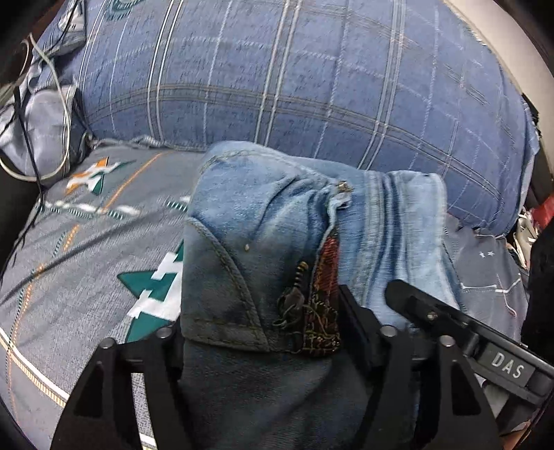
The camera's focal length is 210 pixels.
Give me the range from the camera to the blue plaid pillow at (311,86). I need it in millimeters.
214 mm
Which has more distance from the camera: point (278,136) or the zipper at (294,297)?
Point (278,136)
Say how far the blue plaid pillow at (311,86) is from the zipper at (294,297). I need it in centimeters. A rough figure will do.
24 cm
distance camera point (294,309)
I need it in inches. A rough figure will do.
3 in
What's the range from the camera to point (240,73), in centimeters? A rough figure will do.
20 cm
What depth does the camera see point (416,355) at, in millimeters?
59 mm
